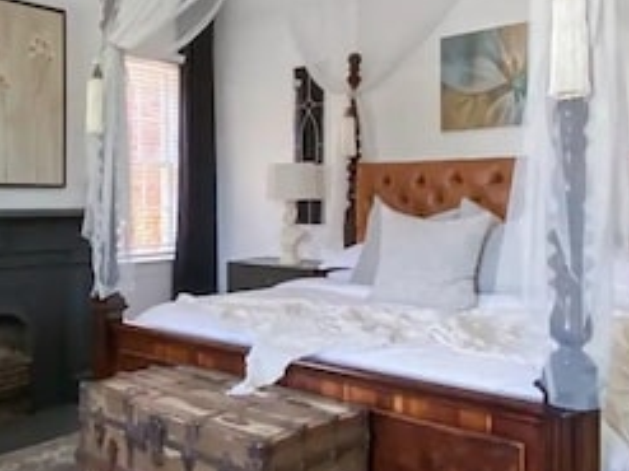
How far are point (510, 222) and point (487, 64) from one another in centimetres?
223

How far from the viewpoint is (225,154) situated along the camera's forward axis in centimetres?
543

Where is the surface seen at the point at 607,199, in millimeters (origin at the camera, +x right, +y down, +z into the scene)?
(686, -80, 2010)

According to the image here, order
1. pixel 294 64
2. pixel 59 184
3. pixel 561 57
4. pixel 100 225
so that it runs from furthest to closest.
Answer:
pixel 294 64, pixel 59 184, pixel 100 225, pixel 561 57

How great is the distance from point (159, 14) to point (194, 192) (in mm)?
2248

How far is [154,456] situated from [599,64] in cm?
155

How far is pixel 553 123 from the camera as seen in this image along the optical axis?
2060mm

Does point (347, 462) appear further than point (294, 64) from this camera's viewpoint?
No

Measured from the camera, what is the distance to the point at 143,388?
7.74ft

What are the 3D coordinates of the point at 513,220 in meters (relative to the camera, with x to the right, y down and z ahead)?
(0.54, -0.04, 2.30)

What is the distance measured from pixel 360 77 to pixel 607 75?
2.65 metres

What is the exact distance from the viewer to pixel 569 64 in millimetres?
1981

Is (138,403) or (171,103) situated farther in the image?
(171,103)

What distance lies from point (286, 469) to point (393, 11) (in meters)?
2.69

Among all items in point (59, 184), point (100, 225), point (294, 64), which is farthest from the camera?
point (294, 64)

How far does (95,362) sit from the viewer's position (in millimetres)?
3031

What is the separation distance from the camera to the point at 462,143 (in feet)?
14.6

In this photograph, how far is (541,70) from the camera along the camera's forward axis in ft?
6.84

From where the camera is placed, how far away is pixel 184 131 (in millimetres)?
5133

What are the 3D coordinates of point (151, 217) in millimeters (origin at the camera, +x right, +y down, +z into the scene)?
(-1116, -118, 5048)

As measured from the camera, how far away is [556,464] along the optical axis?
1.97 meters

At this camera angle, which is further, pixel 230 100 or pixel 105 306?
pixel 230 100

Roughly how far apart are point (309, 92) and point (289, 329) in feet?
8.89
